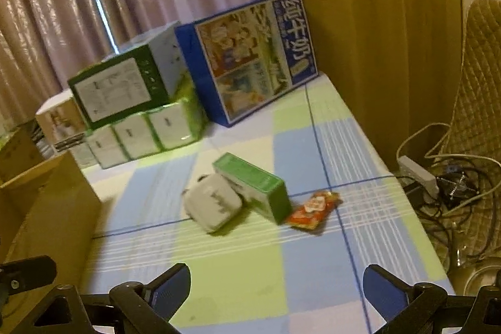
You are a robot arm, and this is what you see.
1. How long is the green box near column 262, row 189 from one end to the other? A rough figure will do.
0.13 meters
2. How far is the brown cardboard box near column 44, row 211 located from the candy near column 317, row 208? A rough figure will do.
0.38 meters
3. What distance separates the green box near column 262, row 189 from the camera? A rough figure will do.
0.36 meters
4. For this image, determine the depth of the candy near column 317, row 208. A rough figure will do.
0.37 meters
